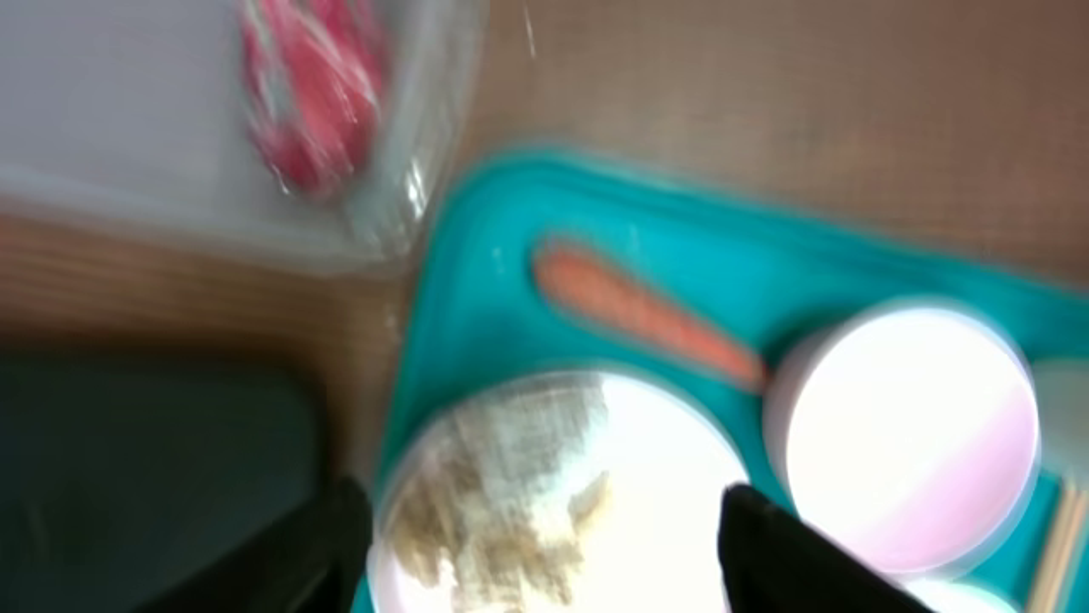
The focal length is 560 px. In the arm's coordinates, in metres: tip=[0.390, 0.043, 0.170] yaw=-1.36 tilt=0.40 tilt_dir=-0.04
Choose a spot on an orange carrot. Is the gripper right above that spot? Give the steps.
Orange carrot: pixel (584, 283)
Spot straight below the gripper: (506, 352)
Gap right in the picture: about 0.032 m
Gap up in the picture: about 0.034 m
Picture right, in the arm's axes = (cos(yaw), sin(yaw)) = (cos(-1.36), sin(-1.36)) = (0.209, -0.978)
Picture up, in the arm's axes = (-sin(yaw), cos(yaw)) = (0.978, 0.209)
Move = gap right * picture right + gap up * picture up = 0.032 * (0.209, -0.978) + 0.034 * (0.978, 0.209) = (0.040, -0.024) m
New position = tip + move = (0.390, 0.043) + (0.040, -0.024) = (0.430, 0.019) m
Length of the move = sqrt(0.040^2 + (-0.024)^2) = 0.047 m
Lined up (within 0.02 m)? 0.047 >= 0.02, so no
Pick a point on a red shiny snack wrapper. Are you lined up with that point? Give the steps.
Red shiny snack wrapper: pixel (312, 40)
Spot straight below the gripper: (506, 352)
Gap right in the picture: about -0.081 m
Gap up in the picture: about 0.132 m
Picture right, in the arm's axes = (cos(yaw), sin(yaw)) = (cos(-1.36), sin(-1.36)) = (0.209, -0.978)
Picture up, in the arm's axes = (-sin(yaw), cos(yaw)) = (0.978, 0.209)
Move = gap right * picture right + gap up * picture up = -0.081 * (0.209, -0.978) + 0.132 * (0.978, 0.209) = (0.112, 0.107) m
New position = tip + move = (0.390, 0.043) + (0.112, 0.107) = (0.502, 0.150) m
Length of the move = sqrt(0.112^2 + 0.107^2) = 0.155 m
Lined up (within 0.02 m)? 0.155 >= 0.02, so no
